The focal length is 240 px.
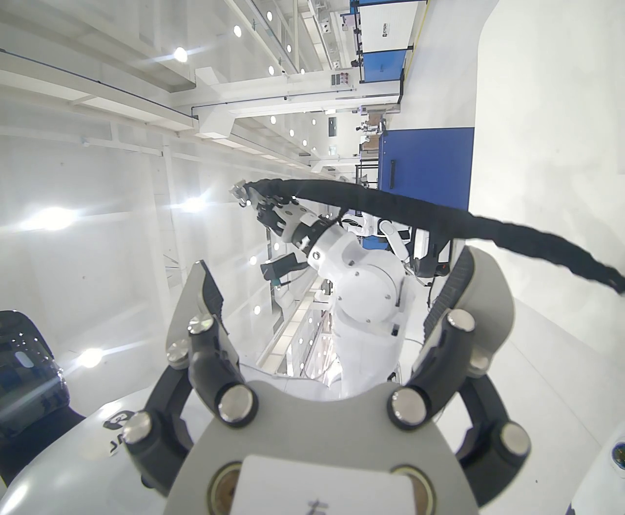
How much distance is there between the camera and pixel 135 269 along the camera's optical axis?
312.3 cm

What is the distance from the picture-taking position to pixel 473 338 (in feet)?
0.233

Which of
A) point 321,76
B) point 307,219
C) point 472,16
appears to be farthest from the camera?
point 321,76

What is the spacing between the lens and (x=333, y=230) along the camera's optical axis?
0.321 metres

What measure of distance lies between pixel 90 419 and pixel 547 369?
24.61 inches

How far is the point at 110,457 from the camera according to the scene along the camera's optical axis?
23.0 centimetres

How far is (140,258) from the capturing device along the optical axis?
10.326 feet

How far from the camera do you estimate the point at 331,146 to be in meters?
6.427

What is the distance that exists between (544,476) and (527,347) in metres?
0.169

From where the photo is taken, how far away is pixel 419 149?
3.757 ft

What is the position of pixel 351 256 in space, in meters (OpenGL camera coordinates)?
(0.052, -0.011, -0.302)

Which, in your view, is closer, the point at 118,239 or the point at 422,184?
the point at 422,184

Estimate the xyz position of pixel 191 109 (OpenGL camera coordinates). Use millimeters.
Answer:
(-2156, 2486, -4063)

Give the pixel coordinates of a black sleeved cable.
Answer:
[439,215]

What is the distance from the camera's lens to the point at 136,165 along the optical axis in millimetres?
3095

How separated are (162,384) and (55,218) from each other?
3573mm

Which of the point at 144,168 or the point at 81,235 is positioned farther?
the point at 144,168

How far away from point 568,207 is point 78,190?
3.827 m
